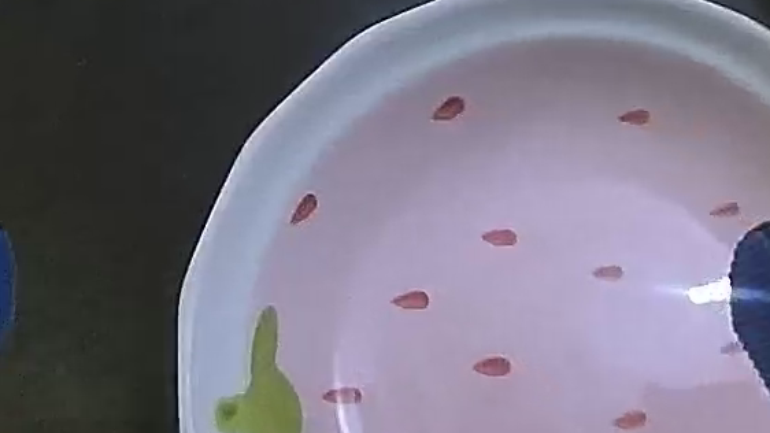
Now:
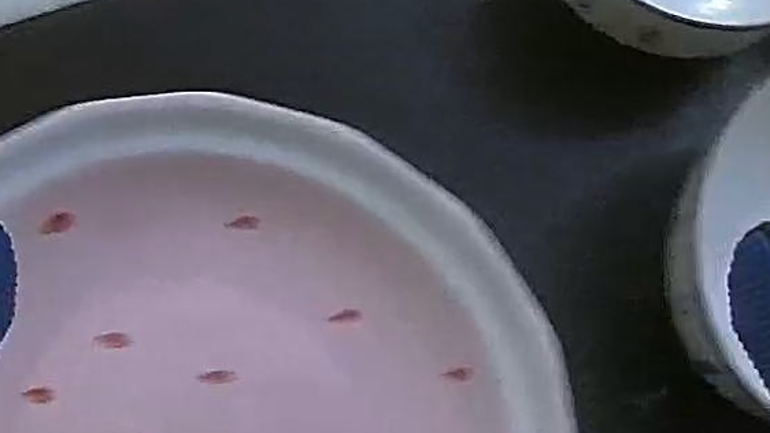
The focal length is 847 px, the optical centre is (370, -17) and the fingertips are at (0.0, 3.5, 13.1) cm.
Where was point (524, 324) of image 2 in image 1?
out of view
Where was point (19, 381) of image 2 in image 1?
[391, 286]
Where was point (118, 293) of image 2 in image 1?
[505, 187]
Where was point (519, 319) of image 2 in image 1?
out of view
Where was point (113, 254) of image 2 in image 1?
[501, 145]
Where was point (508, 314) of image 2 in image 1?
out of view
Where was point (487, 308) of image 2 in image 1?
out of view
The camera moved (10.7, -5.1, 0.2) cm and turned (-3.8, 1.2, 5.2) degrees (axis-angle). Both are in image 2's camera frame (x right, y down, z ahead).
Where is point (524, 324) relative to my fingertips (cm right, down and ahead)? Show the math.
Match in image 1: out of view, so can't triangulate
Estimated depth ≈ 19.9 cm
Right of the camera ≈ 3.9 cm
Down from the camera ≈ 8.6 cm
Offset = (right, down, depth) - fingertips = (3.9, 8.6, 19.9) - (0.0, 3.5, 13.1) = (3.9, 5.1, 6.8) cm
Would closing now pinch that exact spot? no
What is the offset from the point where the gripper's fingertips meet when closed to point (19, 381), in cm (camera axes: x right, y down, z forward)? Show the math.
Match in image 1: (391, 286)
Lens distortion: too large to triangulate
Estimated depth ≈ 20.7 cm
Right of the camera ≈ -10.0 cm
Down from the camera ≈ 11.3 cm
Offset = (right, down, depth) - fingertips = (-10.0, 11.3, 20.7) - (0.0, 3.5, 13.1) = (-10.0, 7.8, 7.6) cm
Would closing now pinch that exact spot? no
